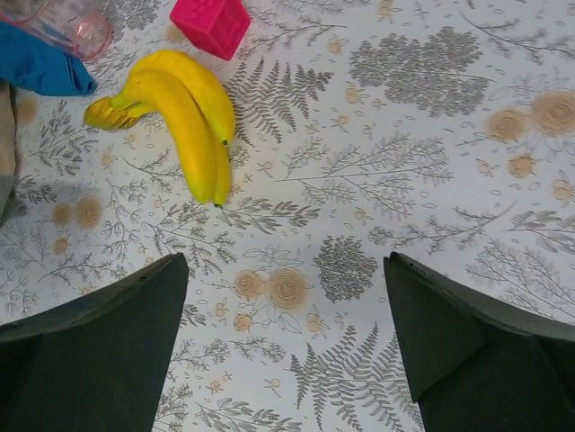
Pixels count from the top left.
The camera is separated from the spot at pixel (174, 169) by 15.4 in.
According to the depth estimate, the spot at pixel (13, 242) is 17.4 in from the camera.
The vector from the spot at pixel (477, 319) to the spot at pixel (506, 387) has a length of 0.6 in.
